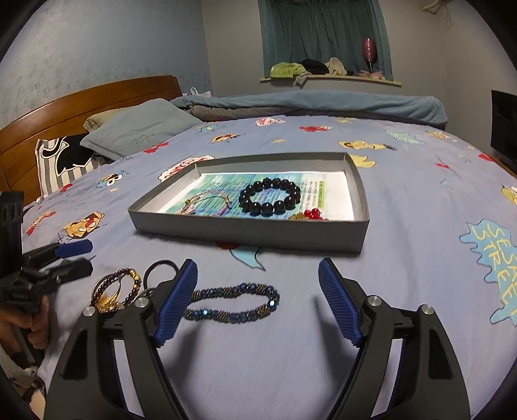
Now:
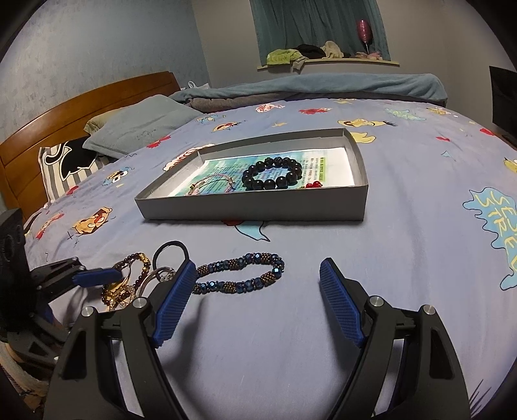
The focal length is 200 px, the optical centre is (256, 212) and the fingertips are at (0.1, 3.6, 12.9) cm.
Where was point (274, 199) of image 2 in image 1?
[271, 228]
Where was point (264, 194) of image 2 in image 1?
[262, 222]
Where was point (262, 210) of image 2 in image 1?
[259, 236]
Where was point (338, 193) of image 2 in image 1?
[338, 227]
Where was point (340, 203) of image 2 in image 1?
[339, 236]
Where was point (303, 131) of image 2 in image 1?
[304, 153]
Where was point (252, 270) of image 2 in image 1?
[246, 300]
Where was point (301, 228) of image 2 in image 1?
[297, 258]
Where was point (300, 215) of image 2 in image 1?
[297, 244]
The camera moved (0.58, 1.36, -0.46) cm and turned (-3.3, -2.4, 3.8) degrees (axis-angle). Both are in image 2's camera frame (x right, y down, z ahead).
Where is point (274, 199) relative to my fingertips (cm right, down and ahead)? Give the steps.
Match in image 1: (271, 228)
Lens distortion: small
Corrected for the turn = (271, 228) rotated by (3.3, 2.4, -3.8) degrees = (280, 215)
Parallax in y = 215 − 199 = 16 px
Pixels from centre = 215 − 212 = 3 px
Depth = (focal length × move down − pixels from centre × move ahead) ÷ parallax = (200 × 1.36 − 3 × (-0.46)) ÷ 16 = (272 − (-1.38)) ÷ 16 = 273.38 ÷ 16 = 17.1 cm
Right of the camera = (x − centre x) × depth ÷ focal length = (274 − 256) × 17.1 ÷ 200 = 1.5 cm
Down from the camera = (y − centre y) × depth ÷ focal length = (199 − 212) × 17.1 ÷ 200 = -1.1 cm
Offset = (right, down, depth) − fingertips = (1.5, -1.1, 17.1) − (0.1, 3.6, 12.9) = (1.4, -4.7, 4.2) cm
Is that point where the fingertips would close? no
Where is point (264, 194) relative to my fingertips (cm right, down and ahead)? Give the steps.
Match in image 1: (262, 222)
Lens distortion: small
Corrected for the turn = (262, 222) rotated by (3.3, 2.4, -3.8) degrees = (271, 210)
Parallax in y = 210 − 194 = 16 px
Pixels from centre = 210 − 212 = -2 px
Depth = (focal length × move down − pixels from centre × move ahead) ÷ parallax = (200 × 1.36 − (-2) × (-0.46)) ÷ 16 = (272 − 0.92) ÷ 16 = 271.08 ÷ 16 = 16.9 cm
Right of the camera = (x − centre x) × depth ÷ focal length = (264 − 256) × 16.9 ÷ 200 = 0.7 cm
Down from the camera = (y − centre y) × depth ÷ focal length = (194 − 212) × 16.9 ÷ 200 = -1.5 cm
Offset = (right, down, depth) − fingertips = (0.7, -1.5, 16.9) − (0.1, 3.6, 12.9) = (0.6, -5.1, 4.0) cm
Is that point where the fingertips would close? no
